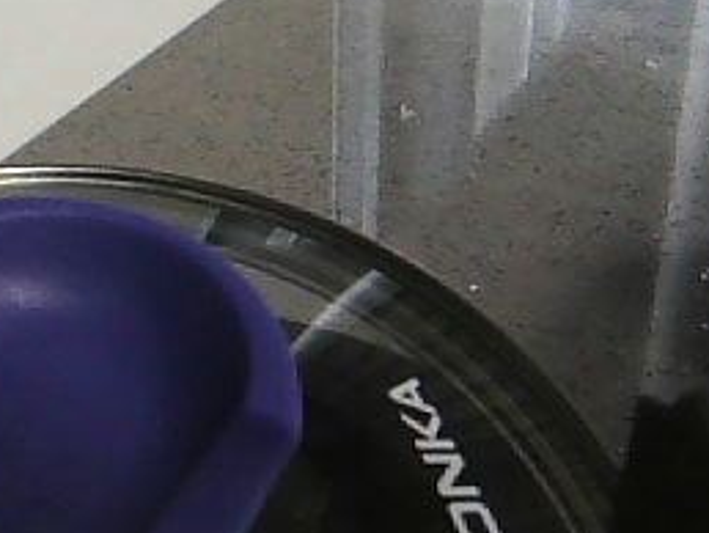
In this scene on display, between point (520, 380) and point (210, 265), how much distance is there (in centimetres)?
5.3

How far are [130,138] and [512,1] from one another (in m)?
0.22

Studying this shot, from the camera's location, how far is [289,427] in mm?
199

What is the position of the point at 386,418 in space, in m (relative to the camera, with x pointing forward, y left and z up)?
(0.213, -0.005, -0.023)

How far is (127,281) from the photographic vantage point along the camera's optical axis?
22.2 cm

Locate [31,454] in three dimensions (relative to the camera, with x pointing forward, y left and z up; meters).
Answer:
(0.202, 0.048, -0.028)

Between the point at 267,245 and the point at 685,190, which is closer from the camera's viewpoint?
the point at 267,245

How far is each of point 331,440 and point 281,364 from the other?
1.4cm

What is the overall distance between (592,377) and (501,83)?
191mm

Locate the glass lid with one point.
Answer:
(498,407)

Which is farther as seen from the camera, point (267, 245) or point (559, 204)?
point (559, 204)

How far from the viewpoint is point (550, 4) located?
0.66 m

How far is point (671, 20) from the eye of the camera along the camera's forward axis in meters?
0.65

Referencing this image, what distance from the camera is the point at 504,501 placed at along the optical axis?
205mm

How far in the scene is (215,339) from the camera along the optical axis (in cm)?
21.2

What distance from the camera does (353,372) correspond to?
218 millimetres

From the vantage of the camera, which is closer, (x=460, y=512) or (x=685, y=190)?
(x=460, y=512)

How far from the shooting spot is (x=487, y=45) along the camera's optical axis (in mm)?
623
